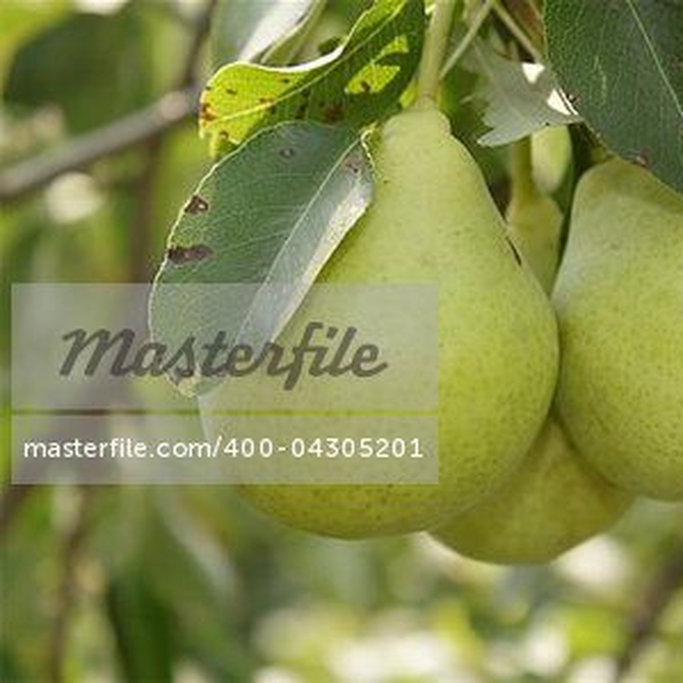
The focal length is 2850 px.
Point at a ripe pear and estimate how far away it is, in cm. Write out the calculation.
Position in the image: (471, 339)
Edges: (394, 531), (448, 124)
Size in the image = sqrt((448 - 394)^2 + (531 - 124)^2) = 411 px
Actual size ≈ 9.1 cm
Distance from the camera = focal length * actual size / size in the image = 2850 * 9.1 / 411 = 63.1 cm
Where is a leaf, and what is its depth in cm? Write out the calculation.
Position in the image: (259, 236)
Edges: (174, 378), (343, 129)
Size in the image = sqrt((343 - 174)^2 + (378 - 129)^2) = 301 px
Actual size ≈ 6.7 cm
Distance from the camera = focal length * actual size / size in the image = 2850 * 6.7 / 301 = 63.4 cm
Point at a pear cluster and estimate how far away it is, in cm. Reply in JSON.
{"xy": [597, 350], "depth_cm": 65.0}
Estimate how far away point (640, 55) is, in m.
0.64
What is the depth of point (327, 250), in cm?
61.3
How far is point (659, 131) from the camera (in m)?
0.64
